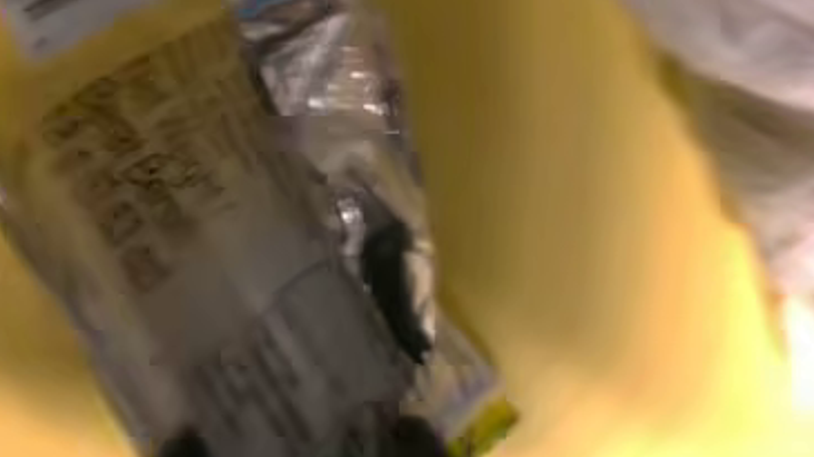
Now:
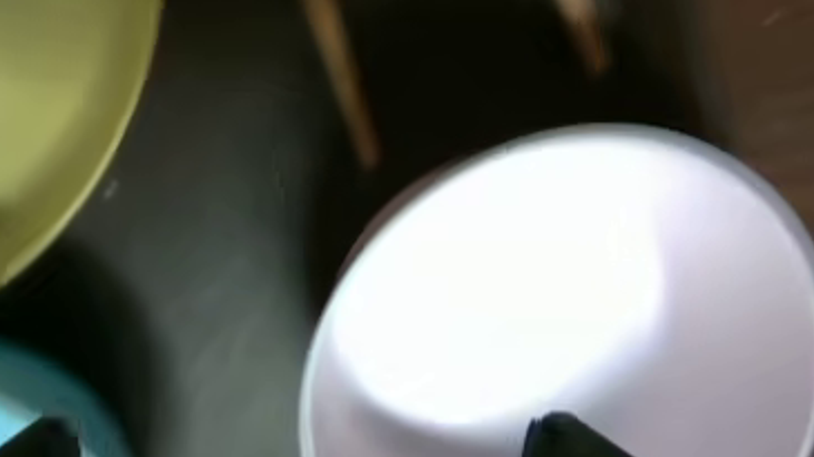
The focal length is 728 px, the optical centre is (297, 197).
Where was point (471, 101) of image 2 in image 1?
out of view
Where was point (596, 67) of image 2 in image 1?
out of view
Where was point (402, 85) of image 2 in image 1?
out of view
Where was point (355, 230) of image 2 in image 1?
out of view
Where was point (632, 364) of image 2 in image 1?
out of view
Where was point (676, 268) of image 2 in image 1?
out of view
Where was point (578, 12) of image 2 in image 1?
out of view
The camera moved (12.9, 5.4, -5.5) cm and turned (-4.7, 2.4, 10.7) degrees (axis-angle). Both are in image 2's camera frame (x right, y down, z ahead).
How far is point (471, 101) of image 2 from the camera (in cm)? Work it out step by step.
Match in image 1: out of view, so can't triangulate
Depth: about 18.5 cm
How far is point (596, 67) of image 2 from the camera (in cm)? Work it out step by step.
Match in image 1: out of view, so can't triangulate
Depth: about 18.5 cm
